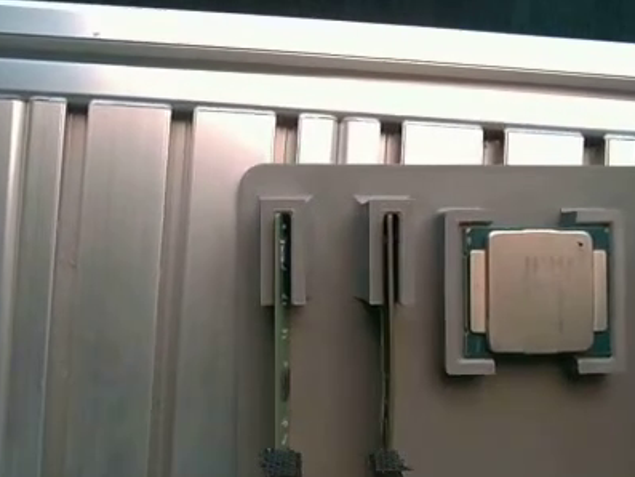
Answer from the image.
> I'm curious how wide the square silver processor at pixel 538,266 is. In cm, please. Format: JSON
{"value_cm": 3.8}
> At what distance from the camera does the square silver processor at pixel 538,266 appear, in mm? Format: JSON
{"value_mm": 220}
